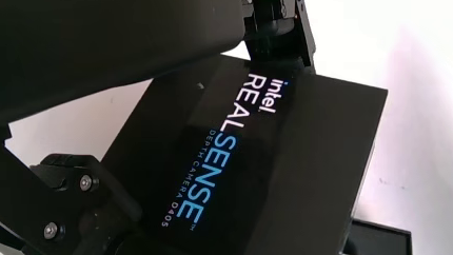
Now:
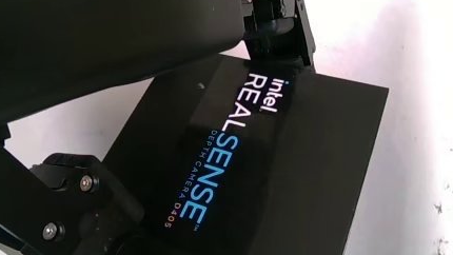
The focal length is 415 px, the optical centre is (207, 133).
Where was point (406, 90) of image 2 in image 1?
[448, 135]
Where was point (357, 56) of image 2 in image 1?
[399, 113]
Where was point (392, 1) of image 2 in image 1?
[414, 56]
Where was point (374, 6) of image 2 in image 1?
[400, 64]
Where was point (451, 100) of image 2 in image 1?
out of view
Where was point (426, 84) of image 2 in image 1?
out of view
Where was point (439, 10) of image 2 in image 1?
out of view
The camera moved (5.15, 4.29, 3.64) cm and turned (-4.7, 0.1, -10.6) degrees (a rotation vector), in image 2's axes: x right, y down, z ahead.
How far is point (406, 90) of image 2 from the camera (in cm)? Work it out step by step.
Match in image 1: (448, 135)
Lens distortion: small
With the camera's turn undone = (448, 135) rotated by (4.7, -0.1, 10.6) degrees = (445, 145)
Shift in y = 145 - 90 = 55 px
Pixels from centre = 145 - 133 = 12 px
Depth = (focal length · move down - pixels from centre · move ahead) / shift = (415 · 4.29 - 12 · 3.64) / 55 = (1780.35 - 43.68) / 55 = 1736.67 / 55 = 31.6 cm
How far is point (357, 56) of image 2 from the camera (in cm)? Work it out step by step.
Match in image 1: (399, 113)
Lens distortion: small
With the camera's turn undone = (399, 113) rotated by (4.7, -0.1, 10.6) degrees = (402, 115)
Shift in y = 115 - 56 = 59 px
Pixels from centre = 115 - 133 = -18 px
Depth = (focal length · move down - pixels from centre · move ahead) / shift = (415 · 4.29 - (-18) · 3.64) / 59 = (1780.35 - (-65.52)) / 59 = 1845.87 / 59 = 31.3 cm
